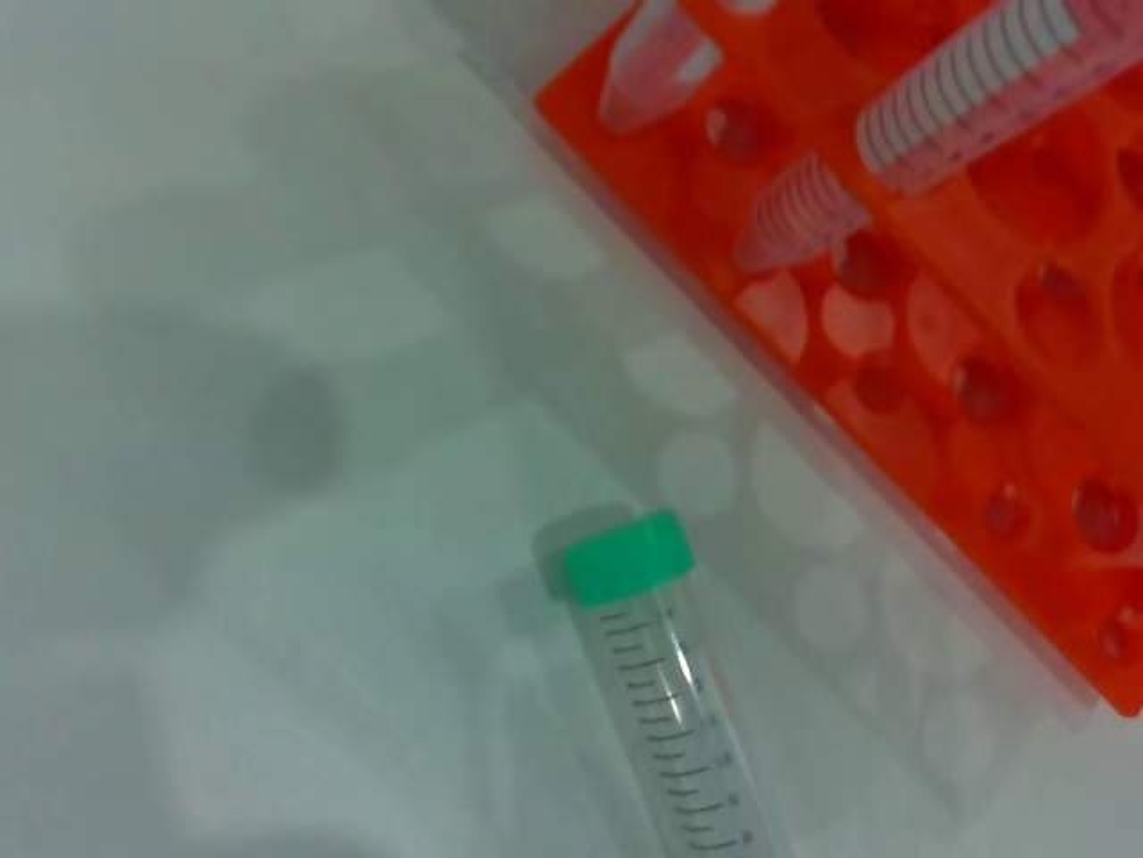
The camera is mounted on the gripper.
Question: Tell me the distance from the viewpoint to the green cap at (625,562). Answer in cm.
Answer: about 18.0 cm

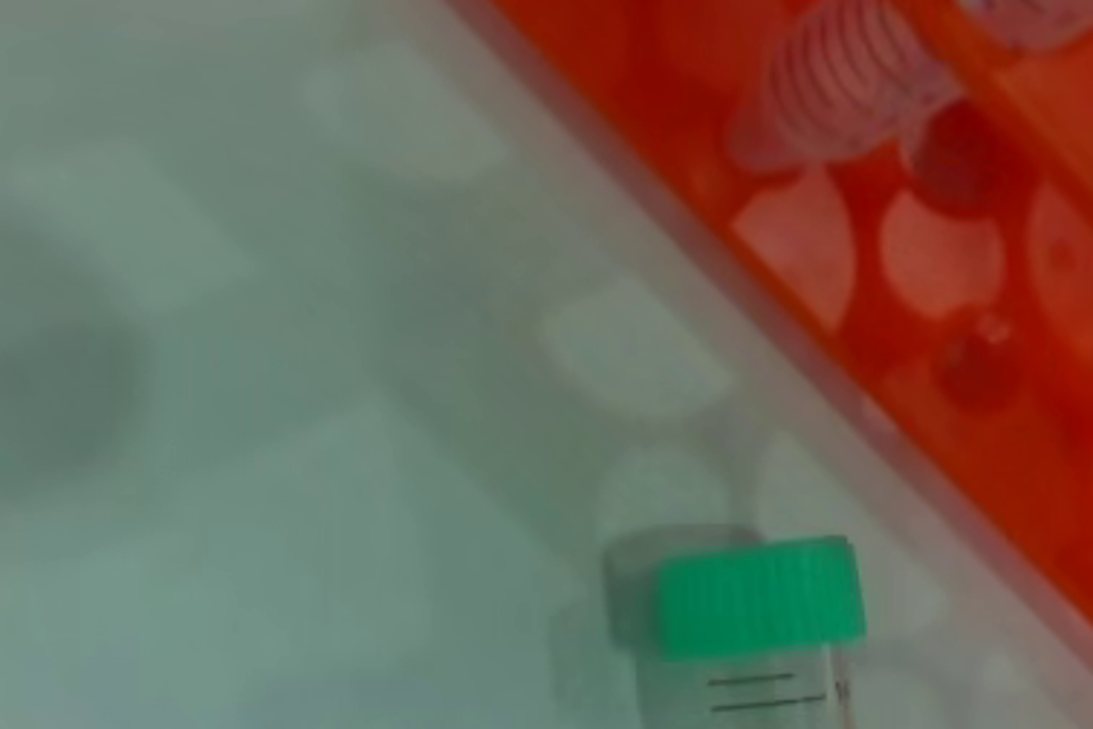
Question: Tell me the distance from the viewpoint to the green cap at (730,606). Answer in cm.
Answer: about 18.6 cm

